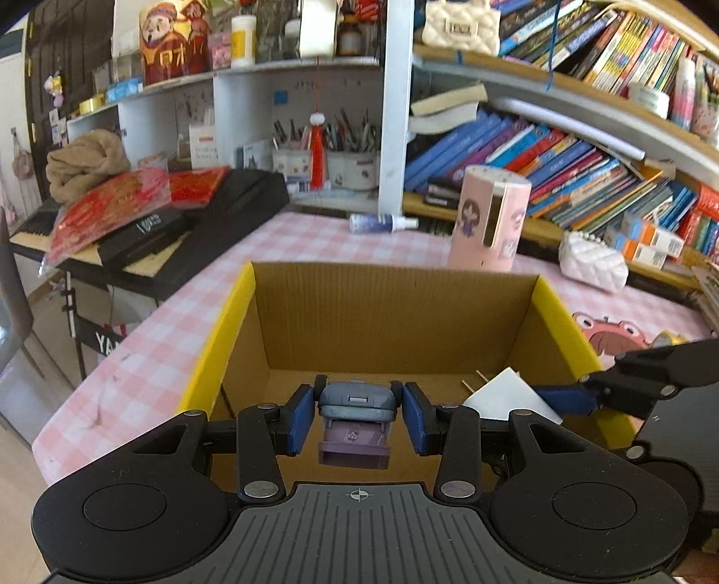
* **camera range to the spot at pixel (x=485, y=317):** 0.29 m
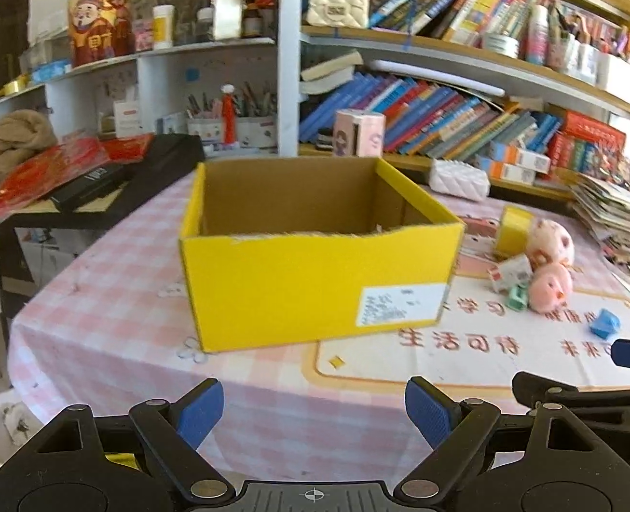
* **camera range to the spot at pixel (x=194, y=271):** 0.26 m
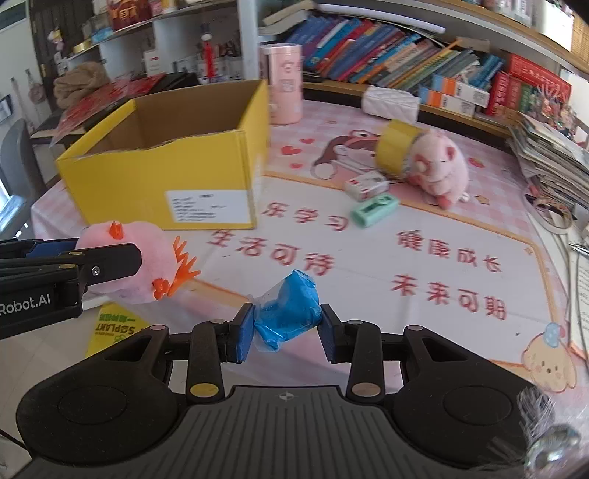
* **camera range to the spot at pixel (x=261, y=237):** 0.29 m
